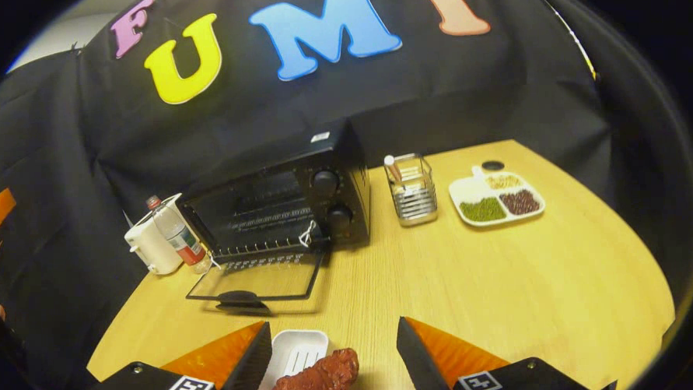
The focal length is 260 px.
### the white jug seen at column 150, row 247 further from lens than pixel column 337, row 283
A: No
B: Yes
B

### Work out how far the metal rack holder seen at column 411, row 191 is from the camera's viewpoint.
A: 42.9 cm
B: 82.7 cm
A

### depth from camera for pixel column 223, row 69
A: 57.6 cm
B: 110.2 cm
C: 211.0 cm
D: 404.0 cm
A

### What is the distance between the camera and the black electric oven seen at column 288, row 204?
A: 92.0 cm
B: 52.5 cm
B

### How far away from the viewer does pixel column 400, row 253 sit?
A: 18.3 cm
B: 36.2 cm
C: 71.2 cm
B

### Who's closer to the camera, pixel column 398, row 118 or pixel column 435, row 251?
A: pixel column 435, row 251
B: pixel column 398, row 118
A

